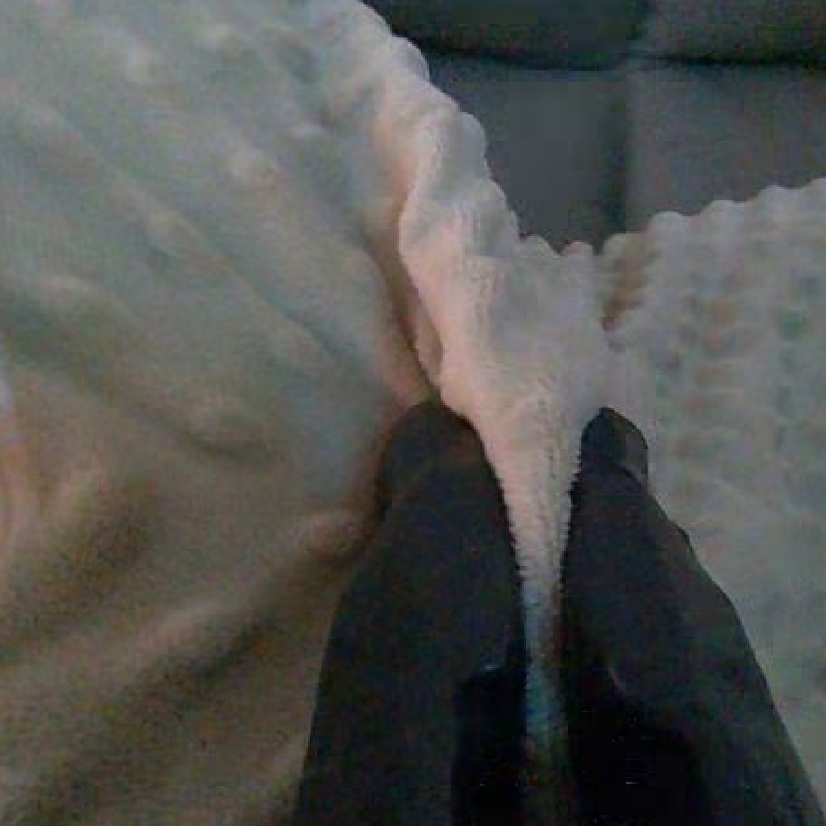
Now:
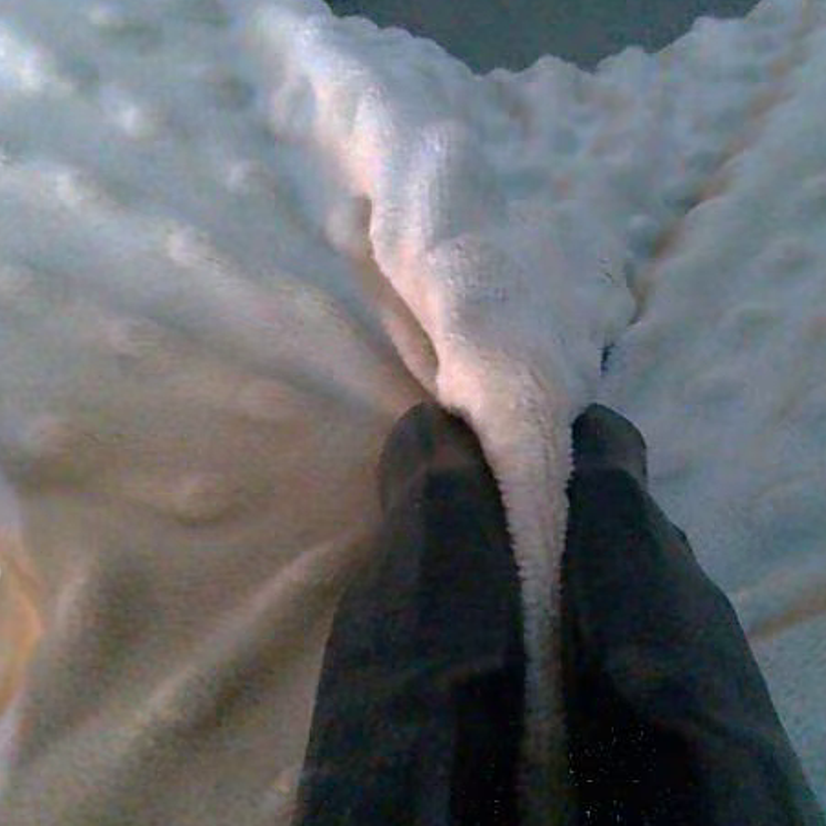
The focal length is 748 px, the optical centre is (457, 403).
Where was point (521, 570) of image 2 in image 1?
on the gripper
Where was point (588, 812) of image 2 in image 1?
on the gripper
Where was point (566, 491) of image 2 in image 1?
on the gripper
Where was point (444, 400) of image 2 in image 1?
moved
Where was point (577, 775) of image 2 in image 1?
on the gripper
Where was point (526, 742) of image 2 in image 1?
on the gripper
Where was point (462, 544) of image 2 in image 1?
on the gripper
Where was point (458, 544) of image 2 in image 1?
on the gripper
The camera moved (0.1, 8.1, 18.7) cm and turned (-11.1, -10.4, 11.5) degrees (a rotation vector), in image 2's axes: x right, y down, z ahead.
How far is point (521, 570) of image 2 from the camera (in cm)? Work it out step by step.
In image 1: it moves with the camera, so can't triangulate
Estimated depth ≈ 6.6 cm
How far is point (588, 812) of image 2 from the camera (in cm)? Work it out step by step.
In image 1: it moves with the camera, so can't triangulate
Estimated depth ≈ 6.1 cm
